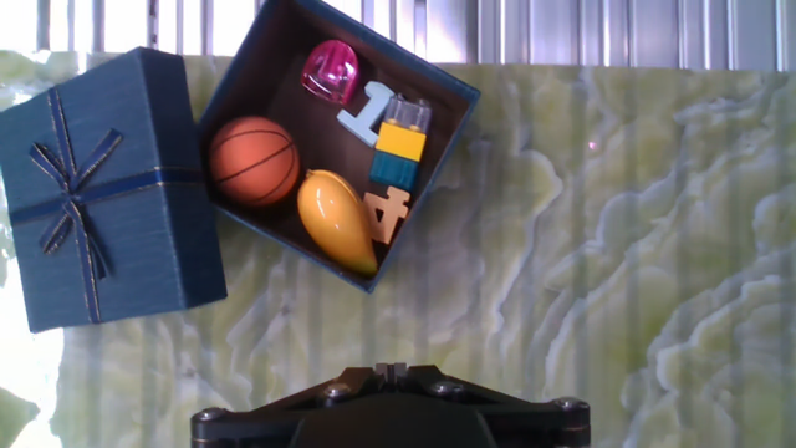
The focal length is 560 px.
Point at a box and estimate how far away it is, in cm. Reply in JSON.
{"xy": [115, 219], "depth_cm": 33.8}
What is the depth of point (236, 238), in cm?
41.9
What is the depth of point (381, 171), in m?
0.395
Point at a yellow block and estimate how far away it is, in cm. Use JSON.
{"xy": [402, 142], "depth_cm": 39.4}
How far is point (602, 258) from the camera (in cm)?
42.9
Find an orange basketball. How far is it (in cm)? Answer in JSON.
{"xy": [253, 148], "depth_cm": 36.1}
